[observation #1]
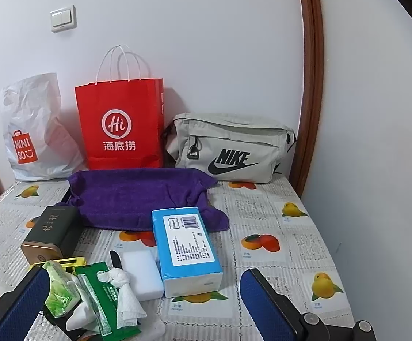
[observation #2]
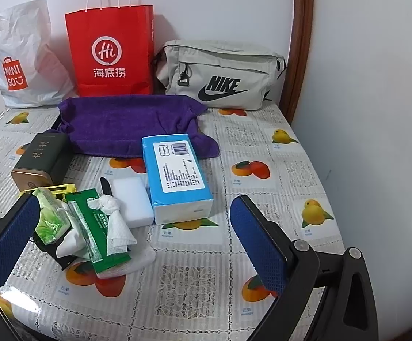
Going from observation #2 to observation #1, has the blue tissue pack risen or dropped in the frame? Dropped.
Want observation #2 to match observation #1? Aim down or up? Up.
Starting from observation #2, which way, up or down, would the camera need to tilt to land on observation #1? Up.
